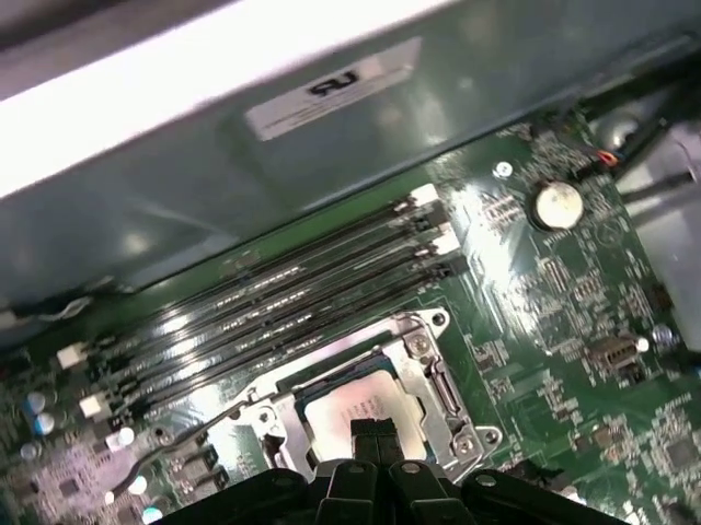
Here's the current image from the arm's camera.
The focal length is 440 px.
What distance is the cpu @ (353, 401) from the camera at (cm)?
17.5 cm
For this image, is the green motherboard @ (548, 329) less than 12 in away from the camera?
yes
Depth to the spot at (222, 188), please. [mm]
101 mm
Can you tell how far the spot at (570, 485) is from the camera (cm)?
17.9 cm
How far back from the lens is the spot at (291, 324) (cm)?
18.0 cm
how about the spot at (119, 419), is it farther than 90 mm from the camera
yes
